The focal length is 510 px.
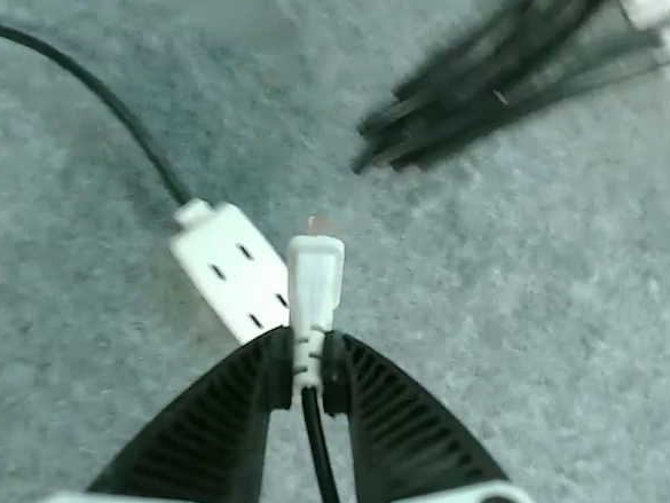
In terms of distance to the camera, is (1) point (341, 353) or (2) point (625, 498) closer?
(1) point (341, 353)

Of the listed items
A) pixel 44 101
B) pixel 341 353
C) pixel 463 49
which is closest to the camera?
pixel 341 353

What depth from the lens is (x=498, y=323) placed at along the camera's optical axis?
214 millimetres

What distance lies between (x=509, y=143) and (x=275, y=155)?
9.9 cm

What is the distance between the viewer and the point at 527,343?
21.5 cm

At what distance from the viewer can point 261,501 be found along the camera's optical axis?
201 mm

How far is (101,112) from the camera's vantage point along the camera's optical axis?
20.0cm

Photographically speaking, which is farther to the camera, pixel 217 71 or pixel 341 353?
pixel 217 71

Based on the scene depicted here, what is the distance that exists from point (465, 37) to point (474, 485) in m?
0.192

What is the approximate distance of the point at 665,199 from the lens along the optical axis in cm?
22.7

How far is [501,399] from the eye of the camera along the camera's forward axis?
0.213 metres

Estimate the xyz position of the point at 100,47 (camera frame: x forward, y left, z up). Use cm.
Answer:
(20.1, 9.0, 7.8)

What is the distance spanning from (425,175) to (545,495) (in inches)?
5.58

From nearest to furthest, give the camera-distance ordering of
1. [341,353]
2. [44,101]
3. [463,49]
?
[341,353] < [44,101] < [463,49]

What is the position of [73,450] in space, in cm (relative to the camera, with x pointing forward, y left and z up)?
(19.4, 9.6, -7.3)

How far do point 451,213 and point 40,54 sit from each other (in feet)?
0.563

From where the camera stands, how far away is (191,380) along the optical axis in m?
0.200

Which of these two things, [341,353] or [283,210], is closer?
[341,353]

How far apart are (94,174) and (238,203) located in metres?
0.055

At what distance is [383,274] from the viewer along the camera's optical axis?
0.689 ft

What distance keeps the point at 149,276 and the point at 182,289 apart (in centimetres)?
1.3

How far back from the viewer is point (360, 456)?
0.095 m

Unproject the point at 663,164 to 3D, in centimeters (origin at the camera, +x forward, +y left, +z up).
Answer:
(22.8, -14.7, 3.9)
